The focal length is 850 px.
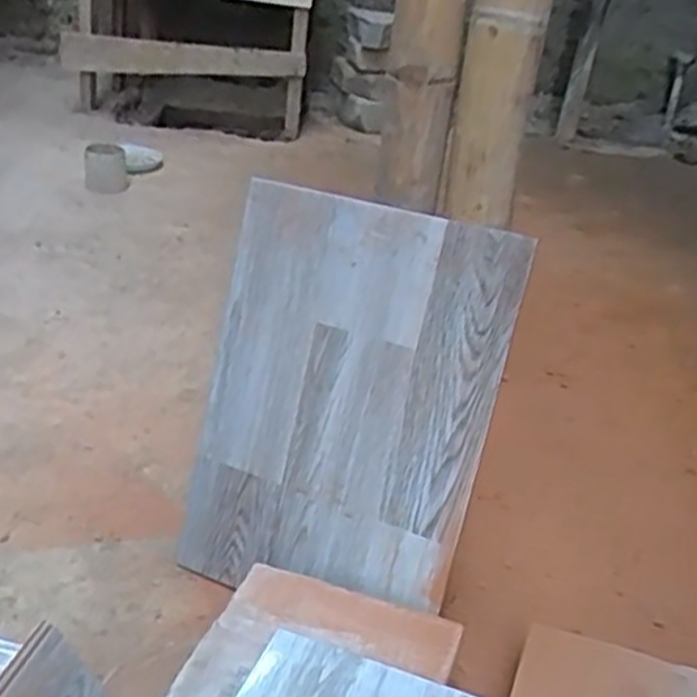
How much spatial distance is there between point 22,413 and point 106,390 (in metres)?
0.120

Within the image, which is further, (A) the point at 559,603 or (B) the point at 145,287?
(B) the point at 145,287

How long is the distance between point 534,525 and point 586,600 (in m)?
0.122

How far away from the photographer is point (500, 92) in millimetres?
697

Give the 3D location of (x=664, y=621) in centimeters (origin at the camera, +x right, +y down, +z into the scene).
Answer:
(33.5, 28.9, 88.0)

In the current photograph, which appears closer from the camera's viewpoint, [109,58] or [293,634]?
[293,634]

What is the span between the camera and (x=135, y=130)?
2.470 metres

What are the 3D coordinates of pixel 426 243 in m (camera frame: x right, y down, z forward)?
(0.069, -0.091, 0.745)

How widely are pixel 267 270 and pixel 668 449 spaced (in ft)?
2.247

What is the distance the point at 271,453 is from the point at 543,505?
384mm

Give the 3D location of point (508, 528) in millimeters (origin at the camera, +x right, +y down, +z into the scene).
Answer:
(188, 212, 984)

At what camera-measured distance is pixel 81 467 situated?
39.68 inches

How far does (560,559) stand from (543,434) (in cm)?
23.6

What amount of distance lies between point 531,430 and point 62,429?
62.2 cm

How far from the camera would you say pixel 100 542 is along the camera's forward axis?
2.913 feet

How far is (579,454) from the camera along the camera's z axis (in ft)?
3.730

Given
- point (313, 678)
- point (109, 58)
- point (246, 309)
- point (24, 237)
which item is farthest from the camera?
point (109, 58)

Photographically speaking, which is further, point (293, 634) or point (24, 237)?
point (24, 237)

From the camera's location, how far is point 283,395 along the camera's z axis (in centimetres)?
81.1

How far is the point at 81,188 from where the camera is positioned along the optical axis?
191.8 cm

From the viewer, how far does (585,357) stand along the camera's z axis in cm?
140.8

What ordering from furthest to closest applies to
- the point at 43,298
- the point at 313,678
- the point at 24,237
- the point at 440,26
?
1. the point at 24,237
2. the point at 43,298
3. the point at 440,26
4. the point at 313,678

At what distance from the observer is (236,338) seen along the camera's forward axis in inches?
32.68
